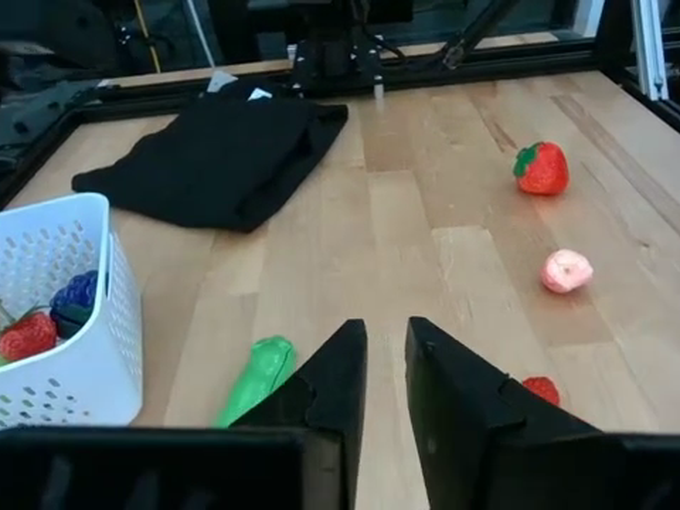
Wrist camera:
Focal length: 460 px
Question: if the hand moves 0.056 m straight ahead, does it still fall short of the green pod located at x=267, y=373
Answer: yes

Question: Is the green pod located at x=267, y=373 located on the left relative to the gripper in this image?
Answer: yes

